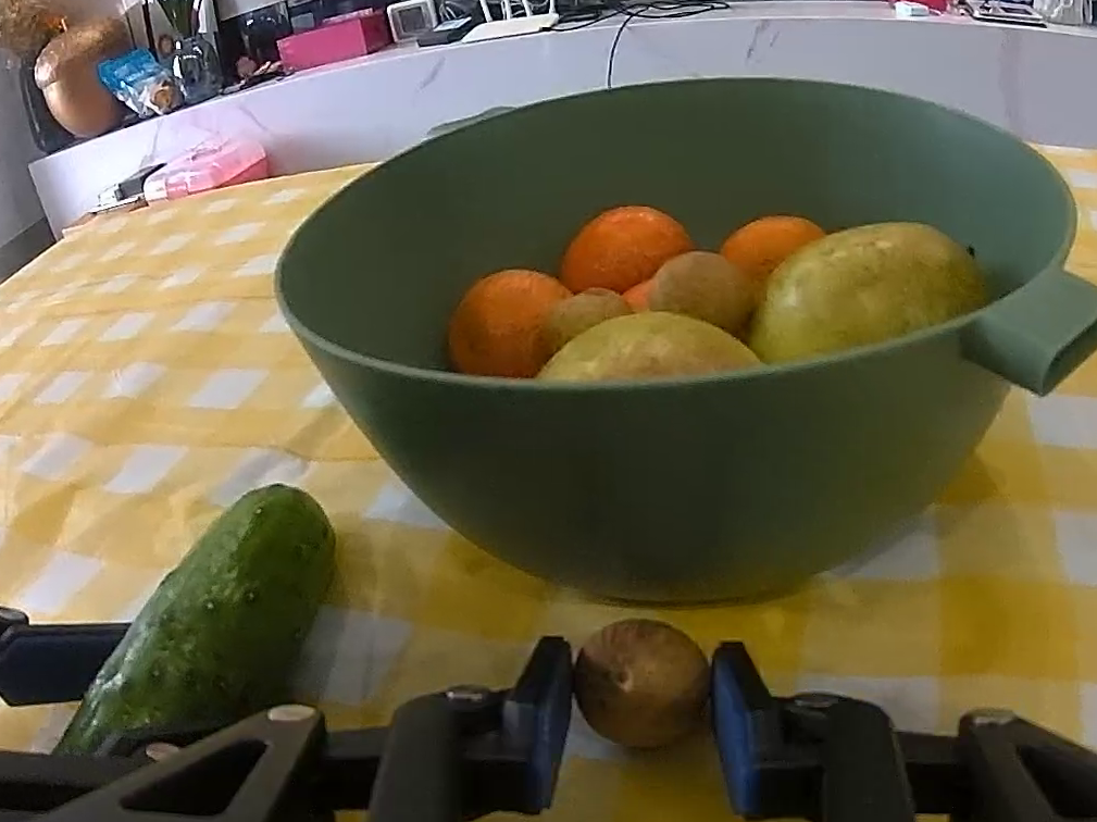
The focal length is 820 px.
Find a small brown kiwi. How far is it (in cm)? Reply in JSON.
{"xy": [643, 683], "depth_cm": 13.1}
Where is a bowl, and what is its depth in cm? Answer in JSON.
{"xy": [657, 498], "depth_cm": 13.8}
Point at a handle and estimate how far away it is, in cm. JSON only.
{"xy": [1054, 335], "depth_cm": 11.8}
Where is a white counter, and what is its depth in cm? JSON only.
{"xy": [765, 52], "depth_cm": 142.5}
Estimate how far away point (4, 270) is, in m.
1.992
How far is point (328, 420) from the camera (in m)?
0.270
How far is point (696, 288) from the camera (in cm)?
20.2
